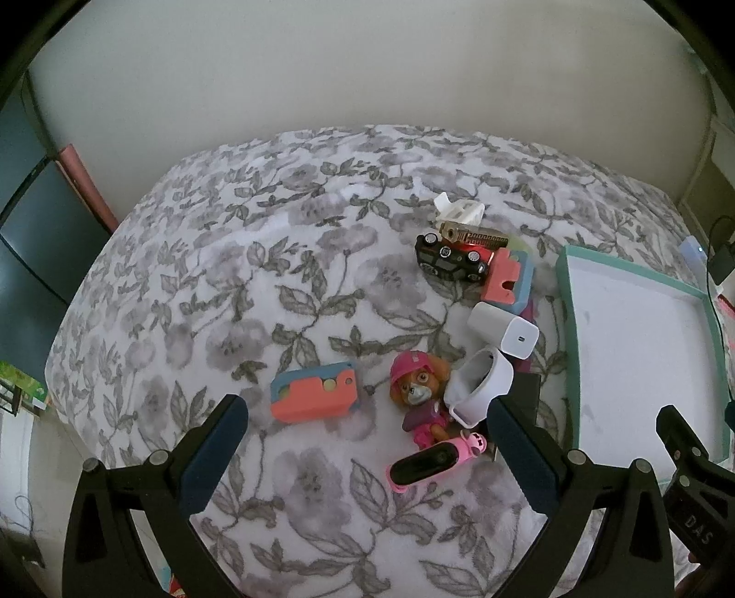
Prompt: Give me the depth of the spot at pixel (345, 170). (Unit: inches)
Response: The distance between the lens and the spot at pixel (345, 170) is 15.2 inches.

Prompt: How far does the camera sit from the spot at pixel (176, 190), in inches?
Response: Looking through the camera, the spot at pixel (176, 190) is about 19.0 inches away.

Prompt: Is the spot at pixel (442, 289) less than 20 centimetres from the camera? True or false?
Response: false

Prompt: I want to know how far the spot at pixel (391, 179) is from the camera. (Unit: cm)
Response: The depth of the spot at pixel (391, 179) is 33.5 centimetres.

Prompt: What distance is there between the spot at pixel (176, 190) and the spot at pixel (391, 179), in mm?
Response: A string stretched from the spot at pixel (176, 190) to the spot at pixel (391, 179) would measure 495 millimetres.

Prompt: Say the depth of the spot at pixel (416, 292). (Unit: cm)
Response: Looking through the camera, the spot at pixel (416, 292) is about 26.1 centimetres away.

